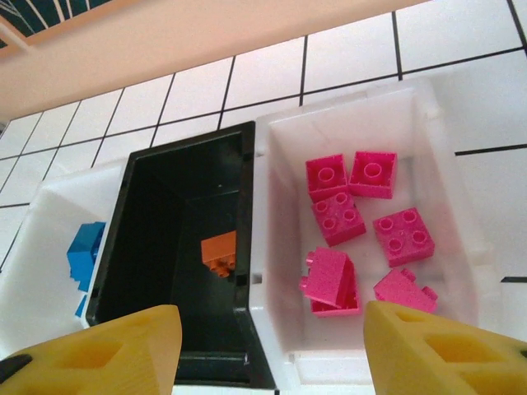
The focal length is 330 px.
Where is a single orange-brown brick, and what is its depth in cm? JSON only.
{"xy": [221, 251], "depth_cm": 25.6}
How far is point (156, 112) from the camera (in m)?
0.45
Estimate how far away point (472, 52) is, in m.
0.29
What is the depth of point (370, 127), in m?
0.24
